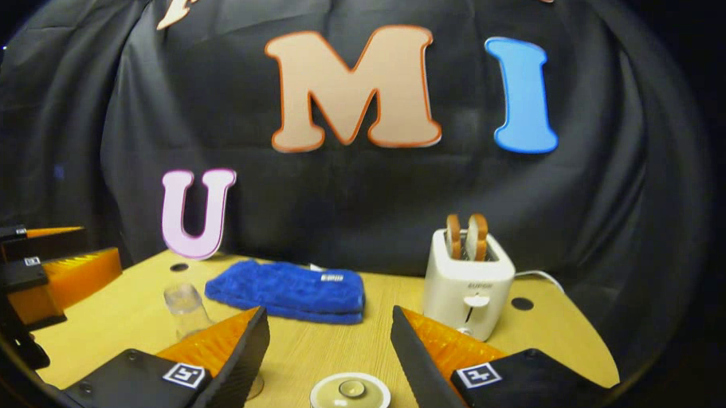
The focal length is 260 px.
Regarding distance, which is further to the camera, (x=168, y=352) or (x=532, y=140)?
(x=532, y=140)

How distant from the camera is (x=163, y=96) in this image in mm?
484

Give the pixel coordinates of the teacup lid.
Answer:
[351,398]

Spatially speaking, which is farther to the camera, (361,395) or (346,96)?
(346,96)

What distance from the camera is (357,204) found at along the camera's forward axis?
57.0 centimetres

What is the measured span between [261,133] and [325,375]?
0.567m

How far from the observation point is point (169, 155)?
540mm

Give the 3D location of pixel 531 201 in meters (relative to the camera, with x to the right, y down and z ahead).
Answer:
(0.372, -0.006, 0.476)

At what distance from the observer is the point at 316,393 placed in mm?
211

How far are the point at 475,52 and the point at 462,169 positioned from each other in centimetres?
30.2

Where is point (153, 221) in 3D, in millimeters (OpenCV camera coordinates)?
(-594, 60, 549)

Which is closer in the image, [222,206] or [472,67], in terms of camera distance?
[472,67]

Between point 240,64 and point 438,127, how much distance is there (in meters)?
0.510

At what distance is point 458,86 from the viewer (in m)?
0.459

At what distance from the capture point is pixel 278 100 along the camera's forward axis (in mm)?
516

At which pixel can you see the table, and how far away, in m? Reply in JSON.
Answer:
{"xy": [296, 364], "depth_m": 0.293}

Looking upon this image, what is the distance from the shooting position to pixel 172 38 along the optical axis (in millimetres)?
427

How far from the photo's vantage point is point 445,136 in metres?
0.496

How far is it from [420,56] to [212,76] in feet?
1.698
